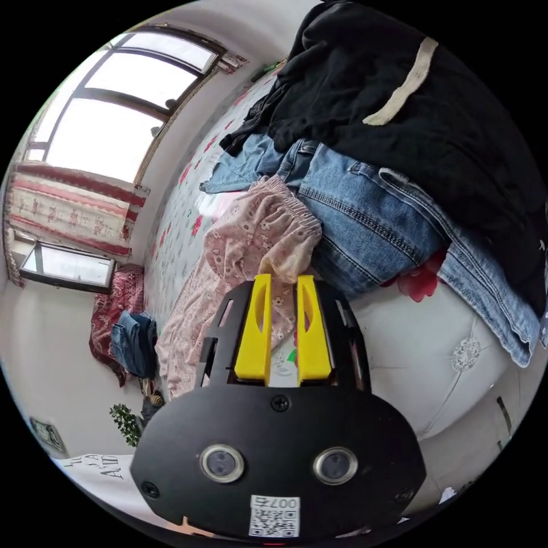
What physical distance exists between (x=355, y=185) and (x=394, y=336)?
0.474 ft

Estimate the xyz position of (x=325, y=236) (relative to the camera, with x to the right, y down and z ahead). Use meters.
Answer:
(0.053, -0.043, 0.155)

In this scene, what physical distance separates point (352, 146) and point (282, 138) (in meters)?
0.142

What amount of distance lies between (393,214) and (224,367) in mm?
158

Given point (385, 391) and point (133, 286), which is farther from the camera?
point (133, 286)

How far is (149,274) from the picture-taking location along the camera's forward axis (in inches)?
45.99

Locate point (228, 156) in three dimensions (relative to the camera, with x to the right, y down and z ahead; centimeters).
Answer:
(-14.7, -40.5, 42.7)

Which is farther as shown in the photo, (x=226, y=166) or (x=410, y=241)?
(x=226, y=166)

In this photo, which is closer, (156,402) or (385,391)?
(385,391)

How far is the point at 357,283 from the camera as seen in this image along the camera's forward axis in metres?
0.136

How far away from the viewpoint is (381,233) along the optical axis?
0.113 m

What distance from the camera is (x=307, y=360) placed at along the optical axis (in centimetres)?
6.4

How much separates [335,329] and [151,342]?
1.043 m

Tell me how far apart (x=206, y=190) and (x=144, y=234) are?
1419 mm

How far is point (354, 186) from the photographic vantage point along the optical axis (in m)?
0.120

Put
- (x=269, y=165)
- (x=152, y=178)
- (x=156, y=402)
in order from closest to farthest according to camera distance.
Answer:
(x=269, y=165) < (x=156, y=402) < (x=152, y=178)

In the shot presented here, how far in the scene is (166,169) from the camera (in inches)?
41.31

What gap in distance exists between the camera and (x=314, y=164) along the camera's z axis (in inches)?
6.39

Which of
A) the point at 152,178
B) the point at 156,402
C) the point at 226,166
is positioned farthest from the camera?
the point at 152,178

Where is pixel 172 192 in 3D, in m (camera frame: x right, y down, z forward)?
(-0.852, -0.736, 1.097)

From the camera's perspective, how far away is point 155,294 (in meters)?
0.850

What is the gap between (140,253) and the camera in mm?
1436

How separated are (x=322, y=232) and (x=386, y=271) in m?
0.074
